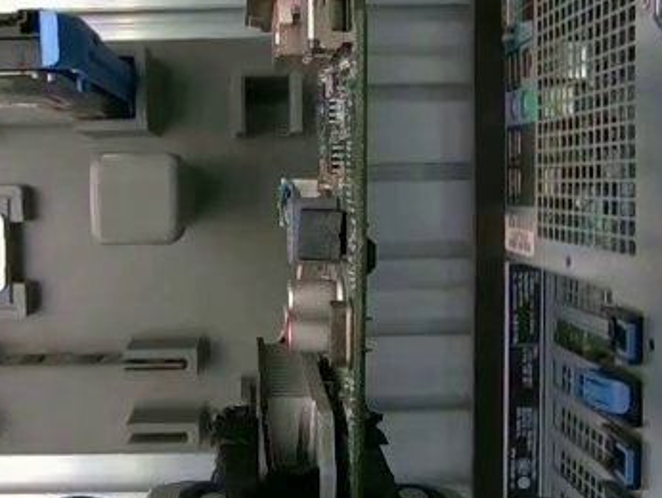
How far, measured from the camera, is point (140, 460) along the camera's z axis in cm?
38.8

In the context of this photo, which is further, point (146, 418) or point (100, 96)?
point (146, 418)

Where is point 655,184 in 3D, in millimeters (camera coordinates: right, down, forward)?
(97, -20, 237)

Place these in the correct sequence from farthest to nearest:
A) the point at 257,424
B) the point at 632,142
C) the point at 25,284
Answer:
the point at 25,284, the point at 632,142, the point at 257,424

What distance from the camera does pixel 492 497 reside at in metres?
0.391

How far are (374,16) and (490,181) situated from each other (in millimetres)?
100

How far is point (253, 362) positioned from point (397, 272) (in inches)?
3.38

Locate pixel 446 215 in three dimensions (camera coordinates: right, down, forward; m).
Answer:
(0.057, -0.017, 0.388)

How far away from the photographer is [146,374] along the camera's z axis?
1.231ft

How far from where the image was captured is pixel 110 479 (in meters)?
0.388

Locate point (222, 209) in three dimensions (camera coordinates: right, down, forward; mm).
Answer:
(-55, -20, 374)

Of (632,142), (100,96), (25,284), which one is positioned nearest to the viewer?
(632,142)

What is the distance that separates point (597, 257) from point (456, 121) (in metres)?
0.128

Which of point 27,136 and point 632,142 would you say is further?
point 27,136

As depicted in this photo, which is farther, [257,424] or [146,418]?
[146,418]

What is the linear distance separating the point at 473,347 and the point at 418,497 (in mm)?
272

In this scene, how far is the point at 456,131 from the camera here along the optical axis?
38.4 cm

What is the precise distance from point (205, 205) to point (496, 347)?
0.160m

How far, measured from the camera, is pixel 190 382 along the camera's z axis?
38.0 centimetres

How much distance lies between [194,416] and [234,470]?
0.841ft

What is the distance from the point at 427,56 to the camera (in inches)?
14.92

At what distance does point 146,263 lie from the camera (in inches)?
14.68

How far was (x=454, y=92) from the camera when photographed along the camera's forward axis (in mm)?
382
